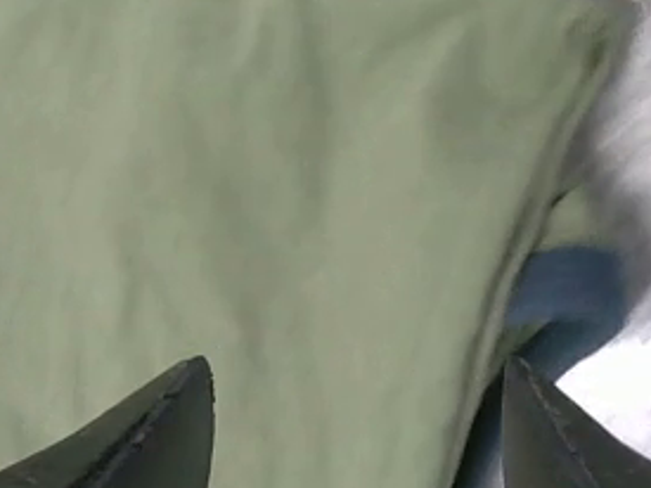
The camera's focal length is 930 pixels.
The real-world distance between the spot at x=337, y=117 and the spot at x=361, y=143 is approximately 10 millimeters.
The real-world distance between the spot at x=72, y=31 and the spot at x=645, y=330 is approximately 184 millimeters.
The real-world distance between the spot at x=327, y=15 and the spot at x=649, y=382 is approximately 124 millimeters.
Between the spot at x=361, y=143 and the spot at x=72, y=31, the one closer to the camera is the spot at x=361, y=143.
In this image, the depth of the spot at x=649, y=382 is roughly 232 millimeters.
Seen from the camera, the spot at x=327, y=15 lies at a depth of 236 millimeters.
